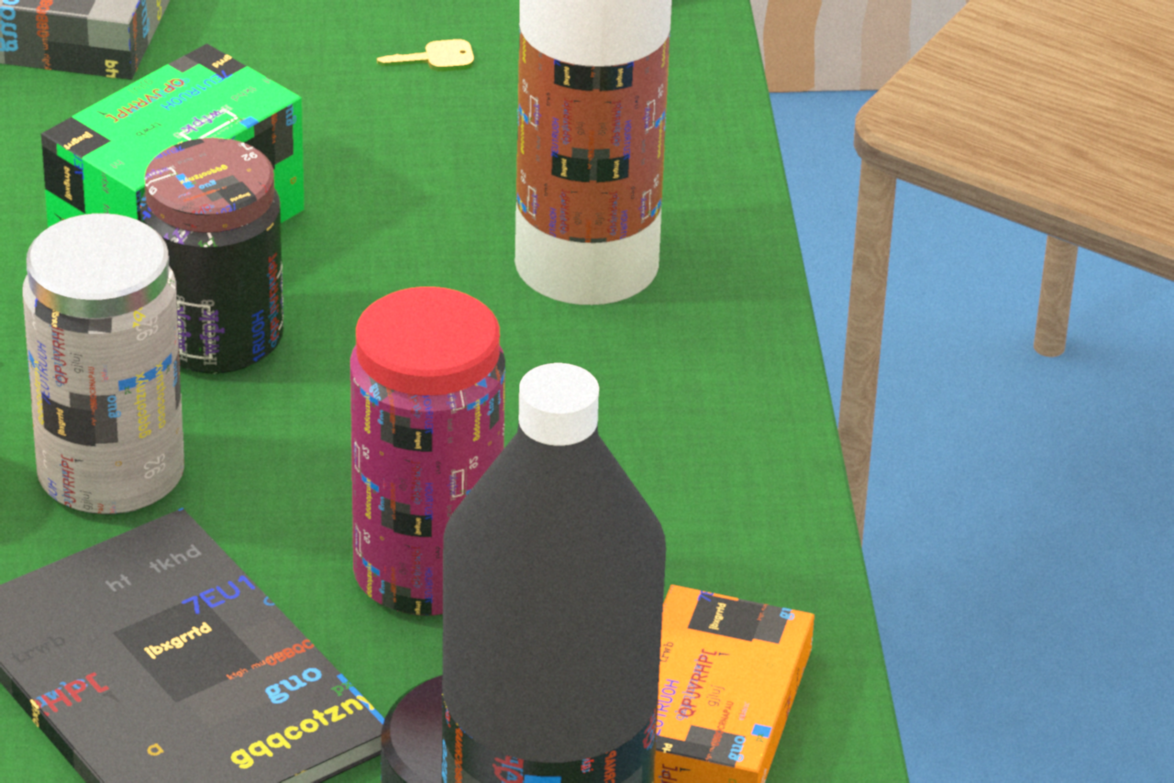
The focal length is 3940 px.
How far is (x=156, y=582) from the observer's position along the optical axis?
1856 millimetres

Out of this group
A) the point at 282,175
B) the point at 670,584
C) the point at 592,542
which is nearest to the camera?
the point at 592,542

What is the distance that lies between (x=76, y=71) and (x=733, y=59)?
37.0 centimetres

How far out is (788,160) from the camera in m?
3.710

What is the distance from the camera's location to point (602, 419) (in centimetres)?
197.9

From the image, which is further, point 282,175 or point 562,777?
point 282,175

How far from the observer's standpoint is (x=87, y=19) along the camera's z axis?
2.179 metres

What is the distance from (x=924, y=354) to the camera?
3.487 meters

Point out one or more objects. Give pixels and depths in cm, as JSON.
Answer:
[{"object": "box", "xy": [725, 685], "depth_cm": 179.6}]

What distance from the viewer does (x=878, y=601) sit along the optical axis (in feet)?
10.600

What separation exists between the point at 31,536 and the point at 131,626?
95 millimetres

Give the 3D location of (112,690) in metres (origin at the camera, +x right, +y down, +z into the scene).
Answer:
(-0.217, 0.137, 1.798)

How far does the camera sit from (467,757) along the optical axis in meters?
1.586

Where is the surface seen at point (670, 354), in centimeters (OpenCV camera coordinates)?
(4.3, -1.9, 202.2)

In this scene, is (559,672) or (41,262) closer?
(559,672)

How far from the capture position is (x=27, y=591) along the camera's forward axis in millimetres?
1848

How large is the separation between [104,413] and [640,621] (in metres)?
0.417

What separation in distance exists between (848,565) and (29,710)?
1.307ft
